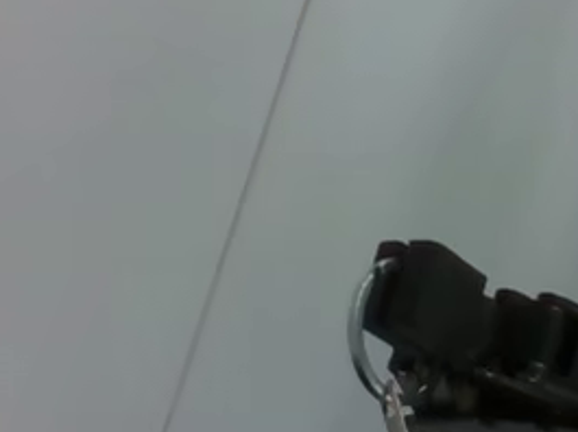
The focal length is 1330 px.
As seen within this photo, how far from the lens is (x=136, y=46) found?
610 millimetres

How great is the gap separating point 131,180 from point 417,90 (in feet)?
0.922

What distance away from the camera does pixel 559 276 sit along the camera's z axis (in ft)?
3.828

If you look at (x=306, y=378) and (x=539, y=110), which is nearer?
(x=306, y=378)

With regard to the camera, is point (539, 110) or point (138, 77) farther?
point (539, 110)

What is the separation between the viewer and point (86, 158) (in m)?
0.598

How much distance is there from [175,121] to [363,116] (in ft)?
0.599

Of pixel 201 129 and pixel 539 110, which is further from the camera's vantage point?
pixel 539 110

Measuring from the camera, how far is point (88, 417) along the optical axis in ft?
2.110

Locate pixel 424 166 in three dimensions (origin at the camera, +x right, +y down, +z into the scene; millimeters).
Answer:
(91, -33, 887)

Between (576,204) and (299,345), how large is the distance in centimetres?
45.0

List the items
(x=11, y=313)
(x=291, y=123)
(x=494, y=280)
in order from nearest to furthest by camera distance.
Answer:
1. (x=11, y=313)
2. (x=291, y=123)
3. (x=494, y=280)

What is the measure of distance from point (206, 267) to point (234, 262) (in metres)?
0.025

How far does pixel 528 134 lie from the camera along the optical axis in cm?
102.8

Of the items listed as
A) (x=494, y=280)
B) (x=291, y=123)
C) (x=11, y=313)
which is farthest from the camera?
(x=494, y=280)

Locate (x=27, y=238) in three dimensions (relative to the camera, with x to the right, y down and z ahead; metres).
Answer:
(-0.112, 0.010, 0.579)

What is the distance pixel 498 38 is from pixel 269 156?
285 millimetres

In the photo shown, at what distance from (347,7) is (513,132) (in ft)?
0.940

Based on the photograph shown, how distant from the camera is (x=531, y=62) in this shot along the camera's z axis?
1.001 metres

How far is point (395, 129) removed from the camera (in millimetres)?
839

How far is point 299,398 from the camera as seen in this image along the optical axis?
0.814 m

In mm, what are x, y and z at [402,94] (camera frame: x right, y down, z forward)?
(72, -77, 837)

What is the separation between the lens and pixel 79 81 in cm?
58.4
